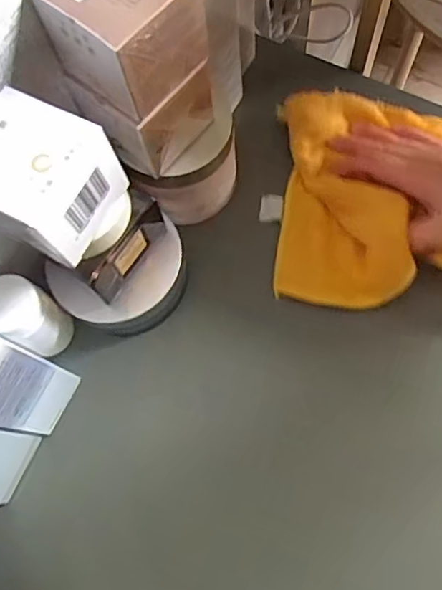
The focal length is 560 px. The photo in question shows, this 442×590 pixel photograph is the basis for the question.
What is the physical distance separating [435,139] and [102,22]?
29.4 cm

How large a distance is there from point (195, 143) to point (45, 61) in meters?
0.109

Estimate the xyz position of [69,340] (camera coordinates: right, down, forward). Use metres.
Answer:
(-0.110, 0.032, 0.421)

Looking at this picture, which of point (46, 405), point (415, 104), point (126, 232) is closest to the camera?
point (126, 232)

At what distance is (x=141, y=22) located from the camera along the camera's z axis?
0.257 meters

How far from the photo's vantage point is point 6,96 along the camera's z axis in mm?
287

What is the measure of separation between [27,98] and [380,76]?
923mm

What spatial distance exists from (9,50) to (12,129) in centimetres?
4.1

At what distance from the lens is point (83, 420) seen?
0.410 meters

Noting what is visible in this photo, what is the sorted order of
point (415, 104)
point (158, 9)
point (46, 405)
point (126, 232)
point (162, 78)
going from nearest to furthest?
point (158, 9) → point (162, 78) → point (126, 232) → point (46, 405) → point (415, 104)

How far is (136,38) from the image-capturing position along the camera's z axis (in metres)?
0.260

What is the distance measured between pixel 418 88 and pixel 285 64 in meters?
0.661

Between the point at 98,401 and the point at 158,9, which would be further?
the point at 98,401

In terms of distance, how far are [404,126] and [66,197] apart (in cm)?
29.5

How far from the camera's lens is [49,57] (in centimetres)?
30.4

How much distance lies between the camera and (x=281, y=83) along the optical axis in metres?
0.481

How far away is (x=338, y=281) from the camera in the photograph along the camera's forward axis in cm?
40.8

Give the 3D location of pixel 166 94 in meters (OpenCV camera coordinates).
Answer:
(-0.031, -0.113, 0.308)

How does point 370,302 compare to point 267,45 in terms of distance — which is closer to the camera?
point 370,302

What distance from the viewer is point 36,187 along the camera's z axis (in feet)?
0.882

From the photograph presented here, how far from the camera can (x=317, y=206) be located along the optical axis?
0.414 m

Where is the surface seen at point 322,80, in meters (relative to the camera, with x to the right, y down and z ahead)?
(0.090, -0.190, 0.476)

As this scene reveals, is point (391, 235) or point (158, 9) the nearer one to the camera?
point (158, 9)
